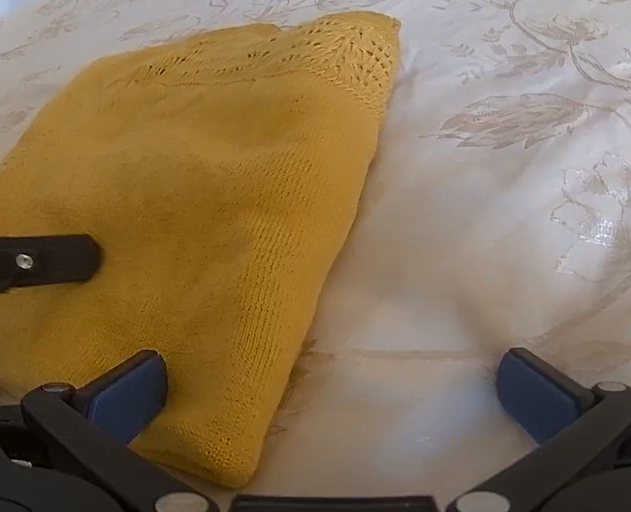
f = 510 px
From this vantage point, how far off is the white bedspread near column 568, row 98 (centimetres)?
18.6
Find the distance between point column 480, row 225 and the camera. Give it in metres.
0.148
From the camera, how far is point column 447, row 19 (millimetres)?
259
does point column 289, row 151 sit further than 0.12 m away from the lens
yes
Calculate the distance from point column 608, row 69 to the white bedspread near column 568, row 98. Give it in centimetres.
3.9
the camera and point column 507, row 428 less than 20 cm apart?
yes
